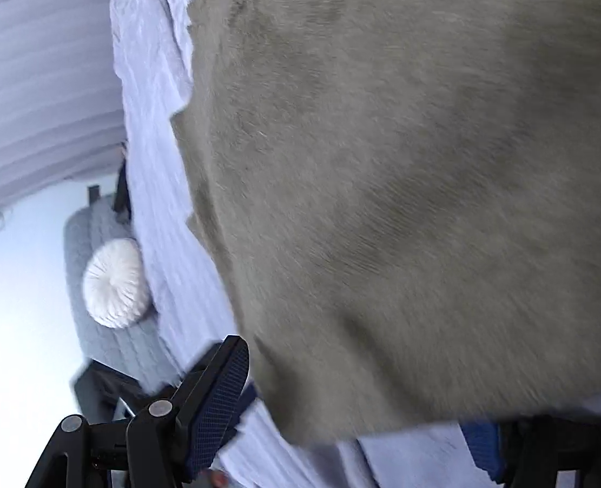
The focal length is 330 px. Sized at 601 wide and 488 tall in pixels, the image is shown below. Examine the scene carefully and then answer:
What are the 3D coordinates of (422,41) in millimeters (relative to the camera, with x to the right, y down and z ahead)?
(28, -49, 66)

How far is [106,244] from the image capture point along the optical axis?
1.36m

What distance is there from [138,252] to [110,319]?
1.019 ft

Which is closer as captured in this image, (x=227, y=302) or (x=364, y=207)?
(x=364, y=207)

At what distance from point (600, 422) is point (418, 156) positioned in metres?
0.09

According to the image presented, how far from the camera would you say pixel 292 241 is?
13.1 centimetres

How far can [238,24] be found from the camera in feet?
0.42

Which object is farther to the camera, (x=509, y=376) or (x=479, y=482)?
(x=479, y=482)

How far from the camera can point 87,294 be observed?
126.3 cm

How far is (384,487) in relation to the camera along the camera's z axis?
0.16 meters

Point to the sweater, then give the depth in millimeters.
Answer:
(458,129), 67 millimeters

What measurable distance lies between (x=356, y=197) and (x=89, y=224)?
1.93 m

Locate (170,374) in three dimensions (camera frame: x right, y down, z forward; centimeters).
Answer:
(-54.1, 51.8, 121.6)

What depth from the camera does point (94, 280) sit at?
1283 millimetres

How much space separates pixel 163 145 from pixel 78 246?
5.087 feet

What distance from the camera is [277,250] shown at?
14.2 cm

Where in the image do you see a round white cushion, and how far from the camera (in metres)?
(115, 281), 1.264 metres

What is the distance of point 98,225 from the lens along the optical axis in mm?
1566

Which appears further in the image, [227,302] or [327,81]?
[227,302]
